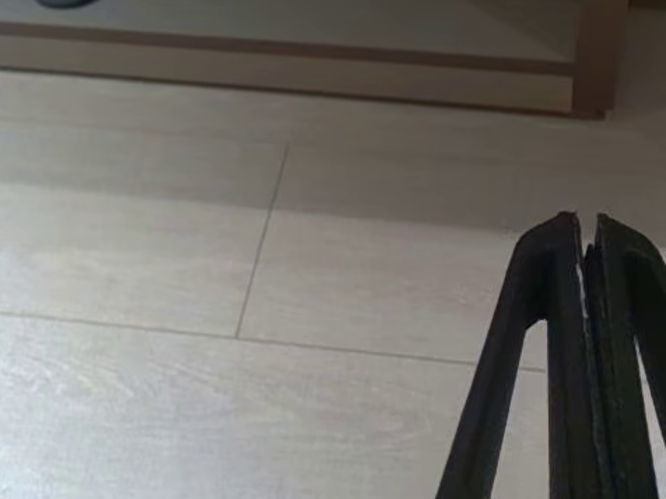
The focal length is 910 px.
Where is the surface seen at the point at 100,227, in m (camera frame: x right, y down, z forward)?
(-0.201, -0.020, 0.866)

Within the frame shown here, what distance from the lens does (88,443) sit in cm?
77.0

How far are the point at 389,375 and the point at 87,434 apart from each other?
24.7 cm

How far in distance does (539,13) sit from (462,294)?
259 millimetres

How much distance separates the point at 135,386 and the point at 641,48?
550 millimetres

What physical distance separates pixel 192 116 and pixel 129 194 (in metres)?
0.096

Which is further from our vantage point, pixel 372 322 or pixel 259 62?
pixel 259 62

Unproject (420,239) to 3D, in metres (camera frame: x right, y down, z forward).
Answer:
(0.080, -0.009, 0.797)

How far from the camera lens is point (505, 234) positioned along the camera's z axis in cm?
76.5

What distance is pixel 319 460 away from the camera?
0.723 metres

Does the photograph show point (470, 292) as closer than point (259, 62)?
Yes

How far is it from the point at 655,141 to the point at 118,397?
0.514m

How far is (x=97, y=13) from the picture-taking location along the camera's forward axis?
882mm

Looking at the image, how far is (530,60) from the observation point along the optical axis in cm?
77.3

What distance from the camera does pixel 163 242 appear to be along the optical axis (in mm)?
846

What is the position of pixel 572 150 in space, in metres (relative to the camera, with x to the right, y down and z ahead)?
(0.220, -0.092, 0.809)

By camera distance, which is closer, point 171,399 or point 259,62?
point 171,399

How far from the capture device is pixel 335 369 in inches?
29.81

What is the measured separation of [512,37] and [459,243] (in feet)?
0.612

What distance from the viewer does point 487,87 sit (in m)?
0.816

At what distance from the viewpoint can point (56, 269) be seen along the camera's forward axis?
854 millimetres
